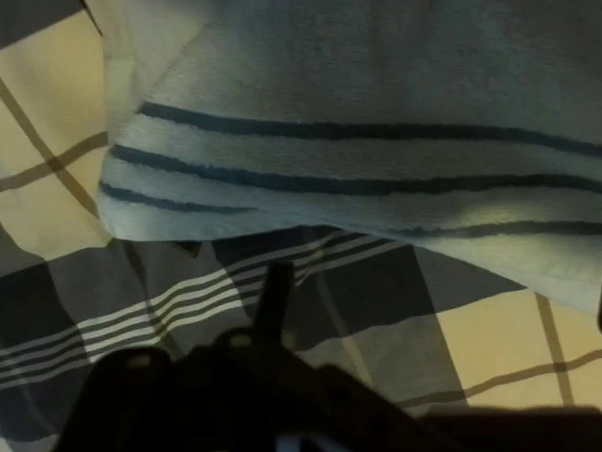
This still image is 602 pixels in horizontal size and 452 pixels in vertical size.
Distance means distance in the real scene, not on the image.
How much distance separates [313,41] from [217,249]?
0.229m

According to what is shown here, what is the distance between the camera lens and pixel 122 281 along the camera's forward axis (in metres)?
0.459

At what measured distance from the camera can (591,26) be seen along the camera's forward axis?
0.220m

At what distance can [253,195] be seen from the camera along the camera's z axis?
0.891ft

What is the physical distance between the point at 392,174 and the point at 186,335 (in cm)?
28.1

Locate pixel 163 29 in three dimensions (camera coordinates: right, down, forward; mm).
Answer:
(-66, -96, 282)

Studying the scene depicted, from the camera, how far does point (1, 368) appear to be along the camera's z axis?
0.509 metres

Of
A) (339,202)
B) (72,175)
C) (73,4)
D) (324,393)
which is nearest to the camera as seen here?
(324,393)

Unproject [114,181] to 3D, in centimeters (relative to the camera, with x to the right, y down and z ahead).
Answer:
(-9.3, -2.2, 29.3)

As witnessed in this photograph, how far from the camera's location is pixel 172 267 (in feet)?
1.477

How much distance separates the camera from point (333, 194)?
26.7 centimetres

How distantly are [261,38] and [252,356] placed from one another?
173 millimetres

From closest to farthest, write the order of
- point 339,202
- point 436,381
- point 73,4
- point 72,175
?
point 339,202 < point 73,4 < point 72,175 < point 436,381

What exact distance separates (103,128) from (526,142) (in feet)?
0.874

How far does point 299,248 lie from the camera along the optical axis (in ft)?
1.396

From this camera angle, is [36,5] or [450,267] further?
[450,267]

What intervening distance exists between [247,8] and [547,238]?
175 mm

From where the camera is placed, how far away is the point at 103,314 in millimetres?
474

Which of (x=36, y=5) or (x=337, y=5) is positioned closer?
(x=337, y=5)

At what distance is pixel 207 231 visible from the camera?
11.74 inches

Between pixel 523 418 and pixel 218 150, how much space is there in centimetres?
20.2

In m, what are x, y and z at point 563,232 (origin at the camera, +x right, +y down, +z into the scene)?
(0.126, 0.003, 0.266)

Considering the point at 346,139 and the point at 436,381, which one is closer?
the point at 346,139
